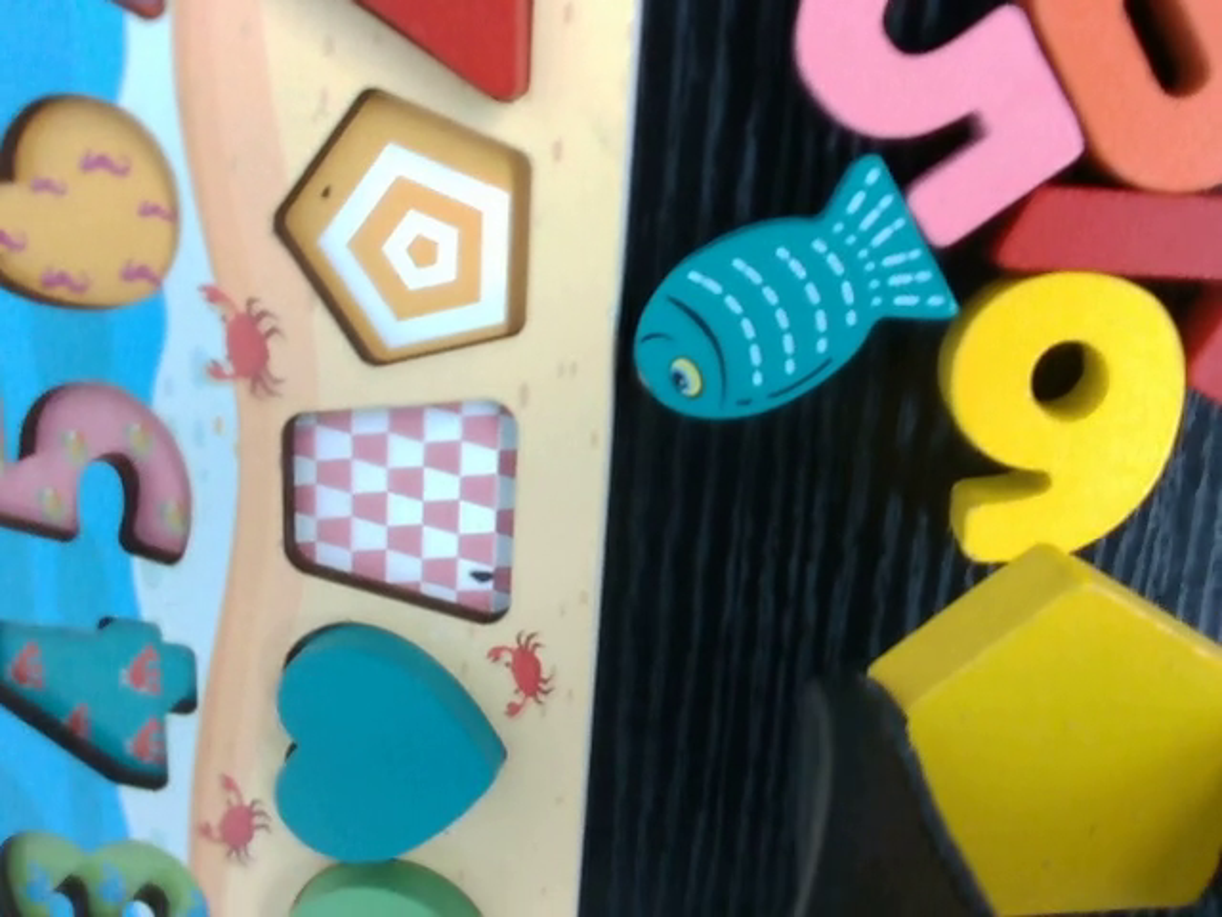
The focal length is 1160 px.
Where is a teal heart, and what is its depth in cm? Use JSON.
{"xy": [382, 736], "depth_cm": 17.4}
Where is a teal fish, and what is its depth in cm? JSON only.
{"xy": [785, 304], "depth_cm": 14.7}
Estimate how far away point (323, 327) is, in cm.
16.3
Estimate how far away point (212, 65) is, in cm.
15.4
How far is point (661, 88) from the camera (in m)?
0.15
